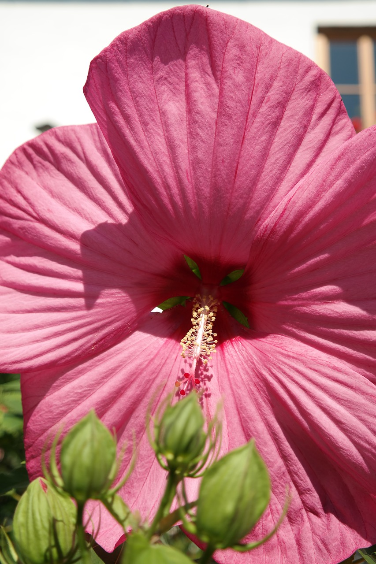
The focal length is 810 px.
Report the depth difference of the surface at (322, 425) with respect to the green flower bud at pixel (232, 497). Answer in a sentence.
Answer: The gap is 100 millimeters.
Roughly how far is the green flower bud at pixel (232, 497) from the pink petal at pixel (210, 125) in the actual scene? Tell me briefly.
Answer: Approximately 176 millimeters.
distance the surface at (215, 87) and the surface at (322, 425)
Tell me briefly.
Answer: approx 159 millimeters
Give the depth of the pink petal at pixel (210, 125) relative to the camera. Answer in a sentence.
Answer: It's 367 millimeters away.
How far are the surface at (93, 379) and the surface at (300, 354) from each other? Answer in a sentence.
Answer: That's roughly 98 millimeters.
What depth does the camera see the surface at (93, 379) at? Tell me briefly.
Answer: Roughly 380 millimeters from the viewpoint.
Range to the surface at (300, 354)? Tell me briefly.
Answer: About 377 millimeters.
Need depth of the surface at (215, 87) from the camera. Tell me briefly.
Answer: Estimated at 365 millimeters.
